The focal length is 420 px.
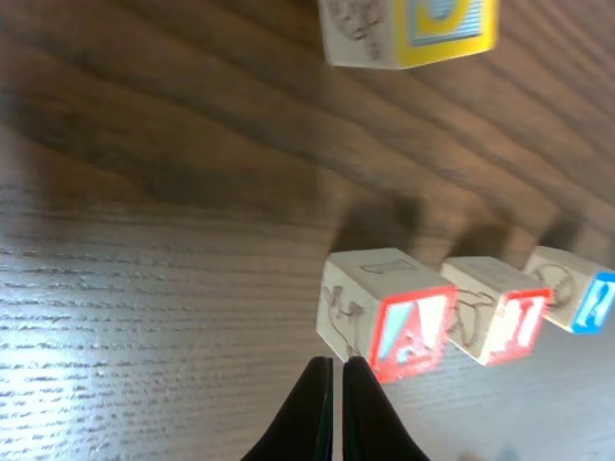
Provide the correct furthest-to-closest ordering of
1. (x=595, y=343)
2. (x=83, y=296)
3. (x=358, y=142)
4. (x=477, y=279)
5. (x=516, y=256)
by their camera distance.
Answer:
(x=595, y=343)
(x=516, y=256)
(x=477, y=279)
(x=358, y=142)
(x=83, y=296)

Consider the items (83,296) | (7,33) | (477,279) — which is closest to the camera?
(7,33)

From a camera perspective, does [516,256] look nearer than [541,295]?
No

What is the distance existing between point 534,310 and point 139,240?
13.7 cm

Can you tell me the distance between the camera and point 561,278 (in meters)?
0.17

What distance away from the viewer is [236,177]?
11.2cm

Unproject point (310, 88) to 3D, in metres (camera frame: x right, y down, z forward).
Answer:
(0.001, -0.038, 0.113)

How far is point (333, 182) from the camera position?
4.98 inches

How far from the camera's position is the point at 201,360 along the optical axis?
0.13 meters

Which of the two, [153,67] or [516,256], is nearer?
[153,67]

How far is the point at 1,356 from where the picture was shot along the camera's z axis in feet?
0.33

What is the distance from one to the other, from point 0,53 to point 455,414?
0.23 metres

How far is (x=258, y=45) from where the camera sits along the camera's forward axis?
10.3 centimetres

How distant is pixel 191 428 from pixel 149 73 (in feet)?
0.35

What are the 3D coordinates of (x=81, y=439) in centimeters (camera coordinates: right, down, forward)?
(-6.2, 5.8, 11.8)

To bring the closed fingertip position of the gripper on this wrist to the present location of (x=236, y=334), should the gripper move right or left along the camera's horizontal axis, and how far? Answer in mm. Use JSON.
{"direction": "left", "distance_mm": 27}

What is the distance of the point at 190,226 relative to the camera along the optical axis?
111 millimetres

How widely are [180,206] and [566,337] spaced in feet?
0.80

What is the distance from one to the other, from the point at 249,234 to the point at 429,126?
6.9 cm

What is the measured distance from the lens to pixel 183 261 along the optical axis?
0.11 meters

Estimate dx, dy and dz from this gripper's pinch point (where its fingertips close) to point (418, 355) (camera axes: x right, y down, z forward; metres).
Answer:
(0.028, 0.004, 0.030)

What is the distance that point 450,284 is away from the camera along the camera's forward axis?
123 millimetres

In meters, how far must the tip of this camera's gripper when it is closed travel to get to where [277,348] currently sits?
0.05

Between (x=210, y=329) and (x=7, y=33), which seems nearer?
(x=7, y=33)

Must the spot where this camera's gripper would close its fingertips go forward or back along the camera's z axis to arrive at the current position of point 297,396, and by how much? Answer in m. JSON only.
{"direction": "back", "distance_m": 0.023}

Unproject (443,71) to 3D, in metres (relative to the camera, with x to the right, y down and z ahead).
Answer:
(0.044, -0.051, 0.131)

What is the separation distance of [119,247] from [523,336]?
0.14m
